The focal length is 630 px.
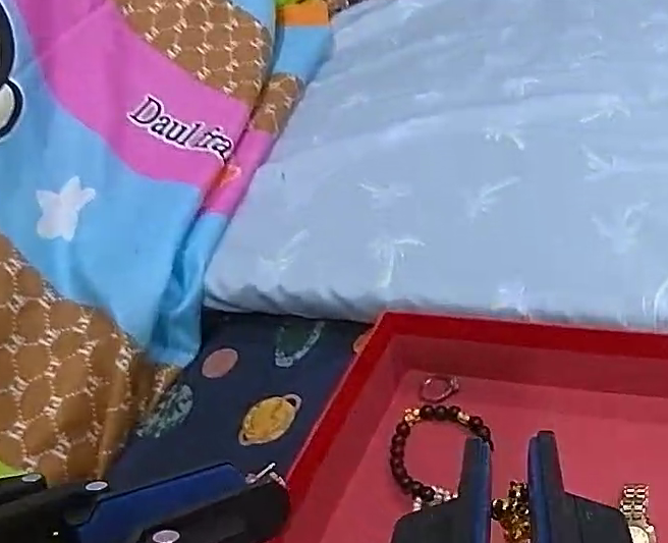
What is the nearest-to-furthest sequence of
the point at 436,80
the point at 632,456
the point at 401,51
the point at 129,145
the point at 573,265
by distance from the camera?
the point at 632,456 < the point at 573,265 < the point at 129,145 < the point at 436,80 < the point at 401,51

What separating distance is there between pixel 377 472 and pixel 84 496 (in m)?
0.201

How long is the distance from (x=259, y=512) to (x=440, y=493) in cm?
16.1

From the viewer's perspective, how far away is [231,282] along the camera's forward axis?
47.0cm

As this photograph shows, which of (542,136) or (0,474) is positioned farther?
(542,136)

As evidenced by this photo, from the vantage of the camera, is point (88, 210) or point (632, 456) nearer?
point (632, 456)

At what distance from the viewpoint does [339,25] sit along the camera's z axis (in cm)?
84.9

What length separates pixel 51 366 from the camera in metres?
0.438

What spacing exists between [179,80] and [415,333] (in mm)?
397

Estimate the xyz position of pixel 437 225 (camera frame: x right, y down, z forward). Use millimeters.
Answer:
(71, -32, 433)

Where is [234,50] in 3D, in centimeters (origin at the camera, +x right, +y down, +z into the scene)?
(-11.6, -23.3, 64.7)

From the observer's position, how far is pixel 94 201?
0.519 meters

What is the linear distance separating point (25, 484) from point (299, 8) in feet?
2.574

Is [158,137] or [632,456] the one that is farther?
[158,137]

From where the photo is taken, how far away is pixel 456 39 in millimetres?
716

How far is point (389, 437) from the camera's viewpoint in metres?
0.351

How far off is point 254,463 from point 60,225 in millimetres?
273

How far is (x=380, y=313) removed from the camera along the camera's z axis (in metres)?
0.403

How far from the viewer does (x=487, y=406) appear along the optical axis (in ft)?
1.126

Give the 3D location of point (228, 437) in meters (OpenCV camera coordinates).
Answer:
(-0.073, 0.106, 0.404)

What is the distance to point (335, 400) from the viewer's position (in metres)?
0.327

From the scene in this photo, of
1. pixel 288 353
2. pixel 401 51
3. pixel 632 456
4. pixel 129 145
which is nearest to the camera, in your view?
pixel 632 456

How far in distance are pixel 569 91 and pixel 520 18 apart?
0.245 m
